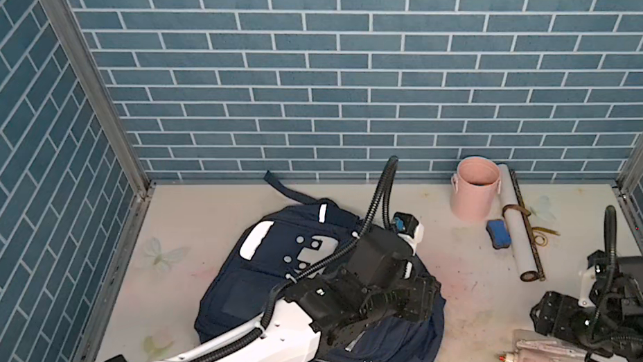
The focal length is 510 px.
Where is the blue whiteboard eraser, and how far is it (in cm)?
(501, 237), 112.2 cm
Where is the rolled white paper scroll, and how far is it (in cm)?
(518, 225), 112.9 cm
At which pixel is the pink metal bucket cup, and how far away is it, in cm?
(476, 184), 109.1 cm
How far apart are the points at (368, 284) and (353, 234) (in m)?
0.063
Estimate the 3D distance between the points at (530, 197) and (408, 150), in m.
0.314
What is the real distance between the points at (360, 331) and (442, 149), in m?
0.695
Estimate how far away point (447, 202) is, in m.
1.206
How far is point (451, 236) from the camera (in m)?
1.143
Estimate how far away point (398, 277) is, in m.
0.628
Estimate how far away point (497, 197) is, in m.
1.202
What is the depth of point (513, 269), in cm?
107.7
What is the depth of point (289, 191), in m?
1.205
